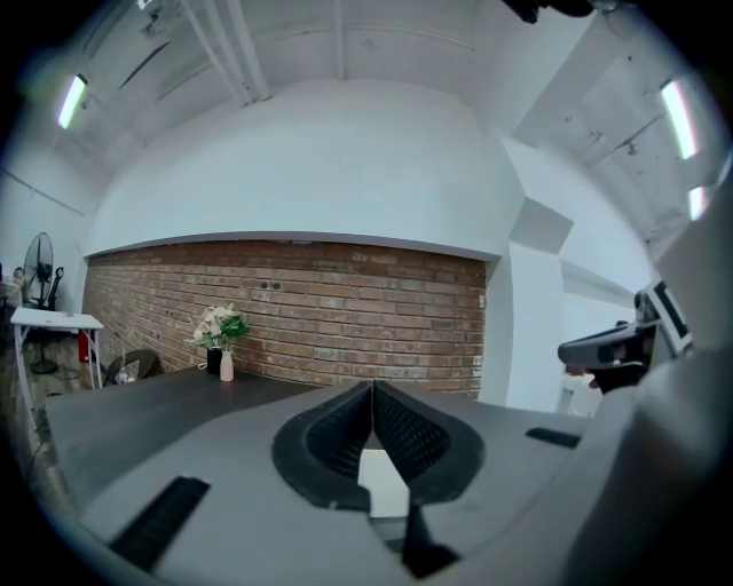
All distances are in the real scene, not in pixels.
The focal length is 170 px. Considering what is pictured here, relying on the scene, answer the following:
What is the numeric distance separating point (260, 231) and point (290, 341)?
0.531 metres

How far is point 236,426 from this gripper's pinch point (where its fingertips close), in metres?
0.087

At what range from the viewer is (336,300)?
30.96 inches

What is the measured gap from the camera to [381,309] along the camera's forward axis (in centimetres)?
78.7

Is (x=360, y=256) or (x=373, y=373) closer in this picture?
(x=373, y=373)

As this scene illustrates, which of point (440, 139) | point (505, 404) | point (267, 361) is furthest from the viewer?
point (440, 139)

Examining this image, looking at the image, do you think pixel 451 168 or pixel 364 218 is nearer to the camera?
pixel 364 218

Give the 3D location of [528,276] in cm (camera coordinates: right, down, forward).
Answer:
(73.8, -7.6, 63.2)

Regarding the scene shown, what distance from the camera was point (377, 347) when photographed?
762 millimetres

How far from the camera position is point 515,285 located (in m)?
0.625

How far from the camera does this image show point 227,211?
27.43 inches

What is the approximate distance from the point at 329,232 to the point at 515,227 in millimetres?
839

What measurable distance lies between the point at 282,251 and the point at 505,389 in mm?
1234

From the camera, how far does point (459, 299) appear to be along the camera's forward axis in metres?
0.806

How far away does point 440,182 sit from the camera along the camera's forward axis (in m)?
0.745

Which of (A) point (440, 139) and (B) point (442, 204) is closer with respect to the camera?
(B) point (442, 204)

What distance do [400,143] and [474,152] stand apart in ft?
1.602

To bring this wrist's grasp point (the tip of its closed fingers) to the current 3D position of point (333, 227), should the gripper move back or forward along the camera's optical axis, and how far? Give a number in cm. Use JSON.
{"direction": "forward", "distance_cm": 58.5}

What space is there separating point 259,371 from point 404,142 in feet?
4.730

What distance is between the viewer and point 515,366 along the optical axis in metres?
0.572

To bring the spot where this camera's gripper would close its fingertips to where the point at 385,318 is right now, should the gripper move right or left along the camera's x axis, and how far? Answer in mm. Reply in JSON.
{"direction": "right", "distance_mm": 65}

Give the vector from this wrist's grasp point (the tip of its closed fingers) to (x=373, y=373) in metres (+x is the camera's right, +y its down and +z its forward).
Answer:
(0.012, 0.317, 0.633)

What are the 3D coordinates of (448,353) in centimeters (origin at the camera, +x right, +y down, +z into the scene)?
(38.0, 29.2, 76.6)

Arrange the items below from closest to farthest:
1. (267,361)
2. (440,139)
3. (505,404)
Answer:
(505,404) < (267,361) < (440,139)

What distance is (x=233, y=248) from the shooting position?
80.7cm

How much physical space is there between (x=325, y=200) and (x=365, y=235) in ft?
0.825

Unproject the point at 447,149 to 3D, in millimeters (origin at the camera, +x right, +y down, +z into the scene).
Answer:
(455, -843, 788)
